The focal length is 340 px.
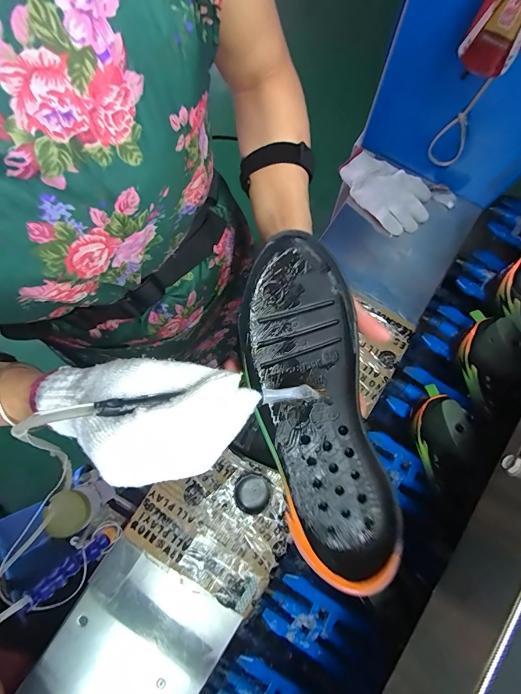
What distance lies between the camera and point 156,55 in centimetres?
18.1

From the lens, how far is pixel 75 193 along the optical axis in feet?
0.63

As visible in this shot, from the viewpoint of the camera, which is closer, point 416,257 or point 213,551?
point 213,551

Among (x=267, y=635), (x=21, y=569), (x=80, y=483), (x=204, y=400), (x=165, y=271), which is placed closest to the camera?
(x=204, y=400)

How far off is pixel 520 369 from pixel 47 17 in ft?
1.97

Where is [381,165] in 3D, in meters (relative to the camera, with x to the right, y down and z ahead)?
(0.231, -0.347, 0.658)

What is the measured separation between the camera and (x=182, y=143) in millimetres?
223

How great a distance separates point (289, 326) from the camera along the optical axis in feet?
0.98

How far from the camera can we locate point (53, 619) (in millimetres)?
796

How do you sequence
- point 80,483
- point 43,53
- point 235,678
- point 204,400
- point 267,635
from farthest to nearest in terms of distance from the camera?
point 267,635 > point 80,483 > point 235,678 > point 204,400 > point 43,53

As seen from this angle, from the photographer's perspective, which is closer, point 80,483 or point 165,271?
point 165,271

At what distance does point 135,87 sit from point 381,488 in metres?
0.30

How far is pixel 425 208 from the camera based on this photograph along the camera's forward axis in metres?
0.65

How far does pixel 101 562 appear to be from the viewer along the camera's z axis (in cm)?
56.3

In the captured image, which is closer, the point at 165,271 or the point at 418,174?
the point at 165,271

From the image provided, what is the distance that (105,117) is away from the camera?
0.582ft

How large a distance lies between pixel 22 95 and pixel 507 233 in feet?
2.65

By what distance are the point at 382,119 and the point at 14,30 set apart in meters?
0.70

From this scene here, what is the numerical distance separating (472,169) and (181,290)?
1.979ft

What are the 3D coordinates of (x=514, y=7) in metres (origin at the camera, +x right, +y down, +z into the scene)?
(0.266, -0.355, 0.361)

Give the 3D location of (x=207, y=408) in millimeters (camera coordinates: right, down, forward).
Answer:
(-36, 42, 235)

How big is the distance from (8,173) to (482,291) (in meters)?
0.74

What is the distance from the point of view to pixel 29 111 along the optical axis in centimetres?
15.7
